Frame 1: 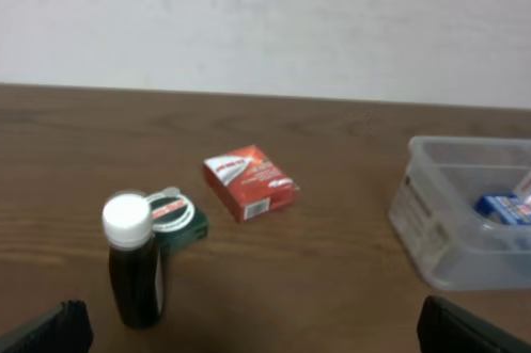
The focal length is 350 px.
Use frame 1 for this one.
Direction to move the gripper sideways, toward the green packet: left.
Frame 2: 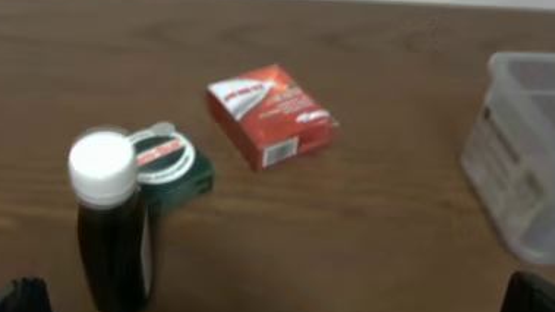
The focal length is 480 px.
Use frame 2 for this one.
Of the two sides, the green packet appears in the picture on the left.
